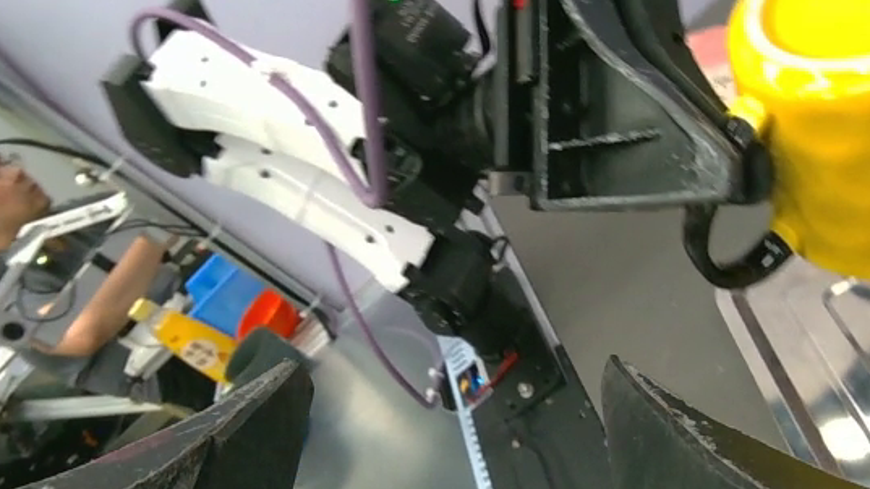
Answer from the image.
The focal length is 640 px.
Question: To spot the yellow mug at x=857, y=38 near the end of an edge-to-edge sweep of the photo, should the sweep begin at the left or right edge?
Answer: left

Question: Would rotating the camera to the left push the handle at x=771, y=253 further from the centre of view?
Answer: yes

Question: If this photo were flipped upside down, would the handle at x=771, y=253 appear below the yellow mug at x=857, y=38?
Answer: no

